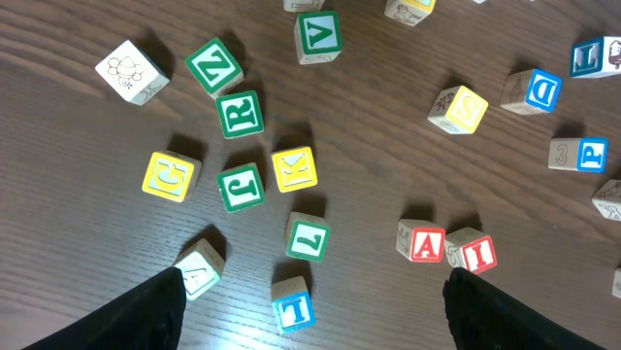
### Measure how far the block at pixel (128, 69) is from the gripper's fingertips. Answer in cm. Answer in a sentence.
The block at pixel (128, 69) lies roughly 20.1 cm from the fingertips.

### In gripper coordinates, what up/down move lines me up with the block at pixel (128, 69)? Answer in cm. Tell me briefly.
It's 4.3 cm up.

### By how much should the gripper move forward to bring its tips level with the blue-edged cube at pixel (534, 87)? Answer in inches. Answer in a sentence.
Moving straight along its axis, the tool tip reaches the level of the blue-edged cube at pixel (534, 87) after 7.7 in.

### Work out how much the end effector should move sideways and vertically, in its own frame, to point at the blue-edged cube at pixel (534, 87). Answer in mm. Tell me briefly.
It's 185 mm right and 23 mm up.

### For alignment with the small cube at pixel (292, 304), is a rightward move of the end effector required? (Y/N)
N.

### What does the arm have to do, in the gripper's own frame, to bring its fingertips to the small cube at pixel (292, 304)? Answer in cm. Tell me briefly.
Move 1.6 cm left, 12.9 cm down and 10.7 cm forward.

